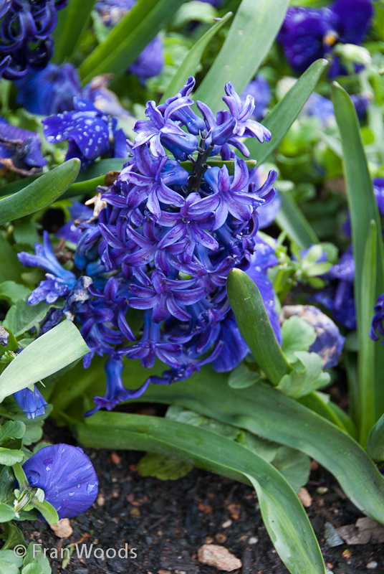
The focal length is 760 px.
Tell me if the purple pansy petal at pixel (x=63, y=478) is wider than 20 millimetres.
yes
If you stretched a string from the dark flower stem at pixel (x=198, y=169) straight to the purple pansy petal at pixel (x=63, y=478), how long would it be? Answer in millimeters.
around 138 millimetres
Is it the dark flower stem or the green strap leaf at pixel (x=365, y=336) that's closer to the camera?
the dark flower stem
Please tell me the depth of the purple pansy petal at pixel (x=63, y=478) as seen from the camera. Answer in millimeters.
around 312 millimetres
